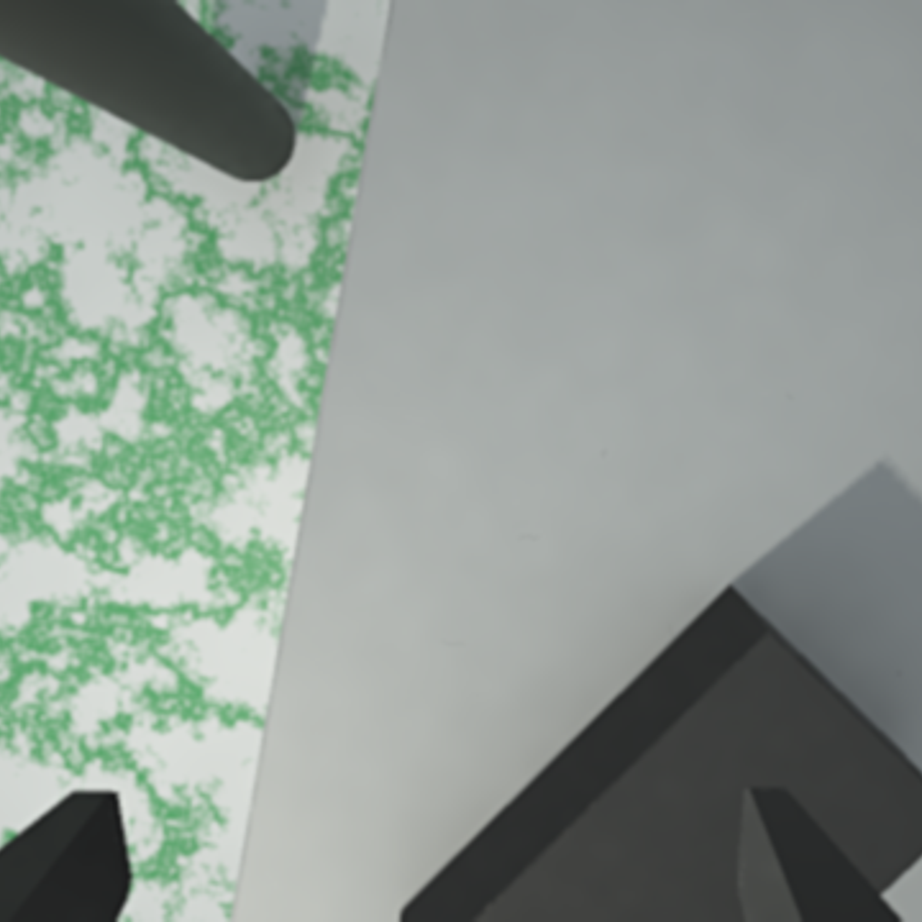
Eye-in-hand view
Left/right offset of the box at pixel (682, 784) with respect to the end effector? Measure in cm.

Right: 6.0 cm

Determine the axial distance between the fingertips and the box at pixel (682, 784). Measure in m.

~0.183 m

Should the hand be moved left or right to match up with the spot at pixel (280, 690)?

Left

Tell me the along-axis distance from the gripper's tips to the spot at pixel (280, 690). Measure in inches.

~9.2 in

